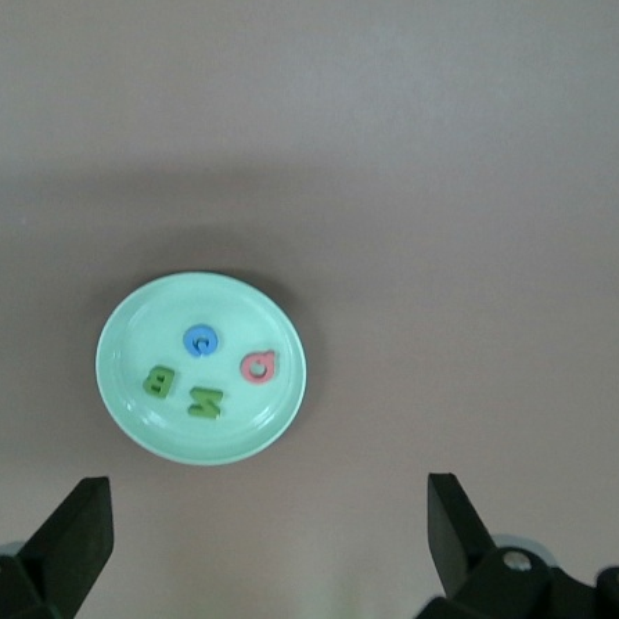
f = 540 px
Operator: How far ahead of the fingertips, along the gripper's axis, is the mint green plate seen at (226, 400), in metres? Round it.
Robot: 0.37 metres
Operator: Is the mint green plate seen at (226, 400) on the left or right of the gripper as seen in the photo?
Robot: left
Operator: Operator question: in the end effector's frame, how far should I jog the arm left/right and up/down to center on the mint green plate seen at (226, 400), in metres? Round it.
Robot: left: 0.06 metres and down: 0.10 metres
